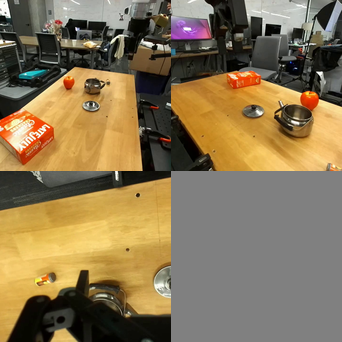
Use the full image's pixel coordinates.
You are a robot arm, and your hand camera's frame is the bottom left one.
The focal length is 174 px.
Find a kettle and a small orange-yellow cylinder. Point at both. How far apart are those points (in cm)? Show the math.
Kettle: at (101, 295), depth ≈ 43.6 cm
Small orange-yellow cylinder: at (45, 279), depth ≈ 48.7 cm
Gap across the image ≈ 16.0 cm
Depth gap = 48.7 − 43.6 = 5.1 cm
Straight-line distance = √(gap across the image² + depth gap²) = √(16.0² + 5.1²) = 16.8 cm
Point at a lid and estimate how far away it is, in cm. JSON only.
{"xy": [168, 278], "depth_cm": 45.1}
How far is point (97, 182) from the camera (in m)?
1.175
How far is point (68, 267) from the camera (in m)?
0.492
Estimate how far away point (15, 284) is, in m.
0.545
